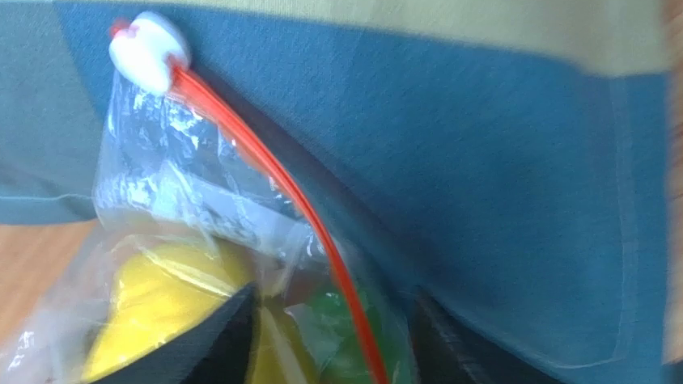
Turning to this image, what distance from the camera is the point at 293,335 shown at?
141 millimetres

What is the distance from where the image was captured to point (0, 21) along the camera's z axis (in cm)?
13.4

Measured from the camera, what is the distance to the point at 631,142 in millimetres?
150

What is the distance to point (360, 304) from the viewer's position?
14.0cm

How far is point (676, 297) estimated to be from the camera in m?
0.19

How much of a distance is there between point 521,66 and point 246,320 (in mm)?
91

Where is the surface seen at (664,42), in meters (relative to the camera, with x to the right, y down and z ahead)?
(0.116, -0.054, 0.193)

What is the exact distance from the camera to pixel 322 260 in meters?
0.14

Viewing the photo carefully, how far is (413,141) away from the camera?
0.13 meters

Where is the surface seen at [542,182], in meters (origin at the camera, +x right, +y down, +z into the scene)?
(0.052, -0.002, 0.136)

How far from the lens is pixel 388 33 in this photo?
0.12 metres

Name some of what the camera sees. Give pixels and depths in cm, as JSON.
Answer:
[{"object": "zip-top bag", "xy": [164, 166], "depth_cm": 14.1}, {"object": "pillow", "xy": [493, 154], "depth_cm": 13.2}]

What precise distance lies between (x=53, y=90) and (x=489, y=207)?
0.396 feet

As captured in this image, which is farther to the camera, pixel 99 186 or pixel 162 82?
pixel 99 186

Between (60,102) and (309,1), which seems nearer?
(309,1)

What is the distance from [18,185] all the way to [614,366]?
22.3 centimetres

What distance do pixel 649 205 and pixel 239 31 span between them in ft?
0.41
